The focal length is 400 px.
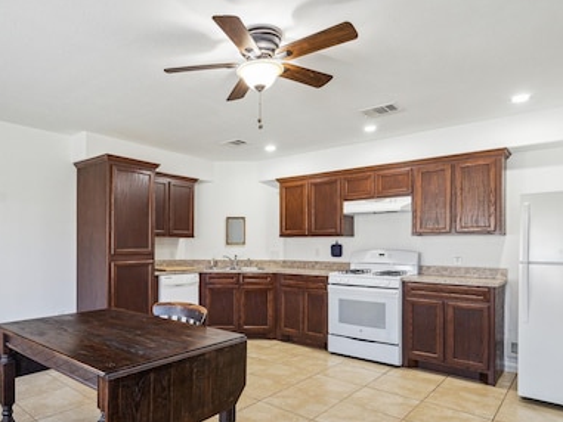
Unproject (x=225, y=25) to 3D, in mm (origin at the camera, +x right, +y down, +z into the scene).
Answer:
(-265, -812, 1823)

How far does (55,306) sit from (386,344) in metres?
3.58

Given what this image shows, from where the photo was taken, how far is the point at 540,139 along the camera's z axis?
13.6ft

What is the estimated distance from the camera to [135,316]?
2458 millimetres

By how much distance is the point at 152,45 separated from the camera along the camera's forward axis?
2451 mm

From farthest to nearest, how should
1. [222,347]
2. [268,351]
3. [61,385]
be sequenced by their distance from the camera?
[268,351] → [61,385] → [222,347]

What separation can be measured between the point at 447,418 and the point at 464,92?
2.52 m

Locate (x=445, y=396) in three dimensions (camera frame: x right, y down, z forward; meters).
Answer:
(1.33, 1.56, 3.52)

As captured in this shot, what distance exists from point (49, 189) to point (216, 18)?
3297 millimetres

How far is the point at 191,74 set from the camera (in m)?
2.94

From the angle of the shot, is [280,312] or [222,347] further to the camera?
[280,312]

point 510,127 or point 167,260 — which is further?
point 167,260

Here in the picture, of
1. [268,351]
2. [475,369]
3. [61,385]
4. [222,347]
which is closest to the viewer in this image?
[222,347]

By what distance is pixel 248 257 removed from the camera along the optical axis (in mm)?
5973

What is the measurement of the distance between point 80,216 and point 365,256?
11.3 ft

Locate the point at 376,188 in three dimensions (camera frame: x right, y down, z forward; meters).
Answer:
(1.02, -0.24, 4.89)

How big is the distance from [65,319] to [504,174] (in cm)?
423

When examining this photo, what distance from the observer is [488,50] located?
9.45 feet

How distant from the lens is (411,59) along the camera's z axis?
2.94 m

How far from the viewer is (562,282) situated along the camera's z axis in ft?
11.2

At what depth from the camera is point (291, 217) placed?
17.9ft

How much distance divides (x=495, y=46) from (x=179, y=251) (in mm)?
4179

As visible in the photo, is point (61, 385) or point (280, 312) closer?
point (61, 385)
